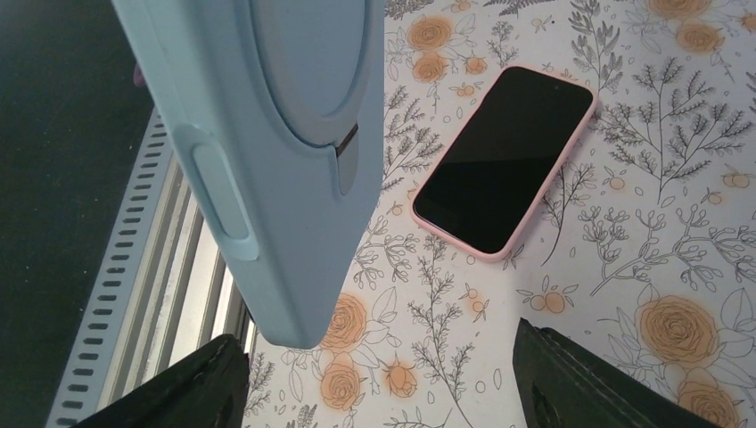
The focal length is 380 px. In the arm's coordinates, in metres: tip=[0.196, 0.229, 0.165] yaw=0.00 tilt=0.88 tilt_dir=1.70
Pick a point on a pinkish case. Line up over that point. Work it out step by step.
Pinkish case: at (489, 258)
Going straight down, the gripper lands at: (429, 376)
Gap right in the picture ≈ 0.042 m
Gap up in the picture ≈ 0.070 m
Picture right, in the arm's axes = (cos(yaw), sin(yaw)) = (cos(0.00), sin(0.00)) = (1.000, 0.000)
Picture up, in the arm's axes = (-sin(yaw), cos(yaw)) = (0.000, 1.000)
Move = gap right * picture right + gap up * picture up = 0.042 * (1.000, 0.000) + 0.070 * (0.000, 1.000) = (0.042, 0.070) m
Target = tip + move = (0.196, 0.229) + (0.042, 0.070) = (0.238, 0.299) m
Distance to move = sqrt(0.042^2 + 0.070^2) = 0.082 m
Lined up before moving (within 0.02 m)? 0.082 >= 0.02, so no
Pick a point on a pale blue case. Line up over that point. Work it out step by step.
Pale blue case: at (263, 70)
Going straight down, the gripper lands at: (429, 376)
Gap right in the picture ≈ -0.009 m
Gap up in the picture ≈ 0.035 m
Picture right, in the arm's axes = (cos(yaw), sin(yaw)) = (cos(0.00), sin(0.00)) = (1.000, 0.000)
Picture up, in the arm's axes = (-sin(yaw), cos(yaw)) = (0.000, 1.000)
Move = gap right * picture right + gap up * picture up = -0.009 * (1.000, 0.000) + 0.035 * (0.000, 1.000) = (-0.009, 0.035) m
Target = tip + move = (0.196, 0.229) + (-0.009, 0.035) = (0.187, 0.264) m
Distance to move = sqrt((-0.009)^2 + 0.035^2) = 0.036 m
Lined up before moving (within 0.02 m)? 0.036 >= 0.02, so no
